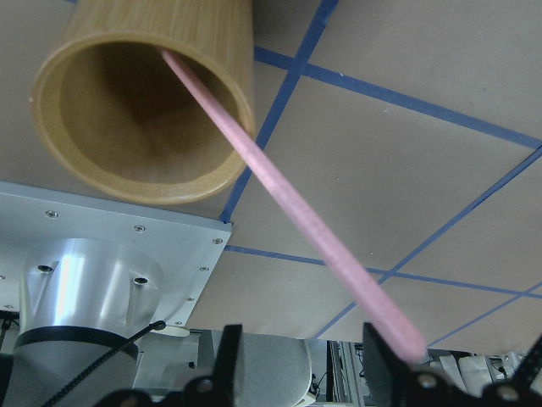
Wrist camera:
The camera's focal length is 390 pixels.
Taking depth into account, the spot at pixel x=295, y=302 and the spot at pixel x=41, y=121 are 18.5in apart.
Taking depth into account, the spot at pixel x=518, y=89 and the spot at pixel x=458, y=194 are 4.8in apart.
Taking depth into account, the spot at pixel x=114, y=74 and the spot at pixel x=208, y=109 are 2.8in apart.
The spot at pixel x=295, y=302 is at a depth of 22.2in.
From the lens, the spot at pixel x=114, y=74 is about 7.6in away.
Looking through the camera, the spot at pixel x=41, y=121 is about 5.6in away.
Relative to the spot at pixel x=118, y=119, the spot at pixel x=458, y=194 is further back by 7.9in.
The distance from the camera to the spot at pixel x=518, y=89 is 11.5in.
